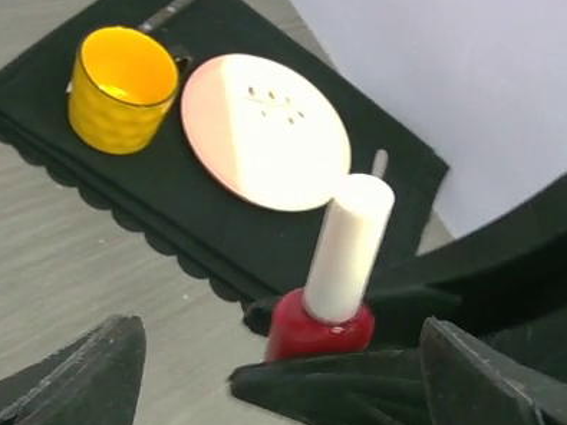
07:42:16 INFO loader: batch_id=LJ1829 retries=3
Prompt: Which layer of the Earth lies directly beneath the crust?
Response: The mantle

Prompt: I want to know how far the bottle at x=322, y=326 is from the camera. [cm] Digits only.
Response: 16.6

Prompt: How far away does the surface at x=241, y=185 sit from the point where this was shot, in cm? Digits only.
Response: 59.9

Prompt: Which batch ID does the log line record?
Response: The log line records the batch ID LJ1829.

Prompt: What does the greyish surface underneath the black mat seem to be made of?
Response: It seems to be made of wood or a wood-look material.

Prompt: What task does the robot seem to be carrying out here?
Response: Setting a place for a meal

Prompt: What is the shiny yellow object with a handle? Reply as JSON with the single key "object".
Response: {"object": "mug"}

